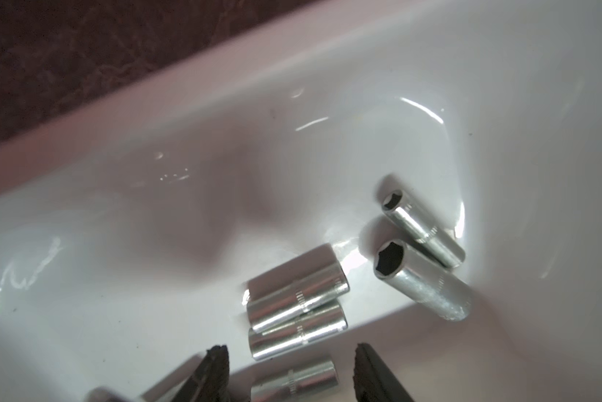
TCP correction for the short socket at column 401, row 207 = Right: 0.047 meters and up: 0.045 meters.
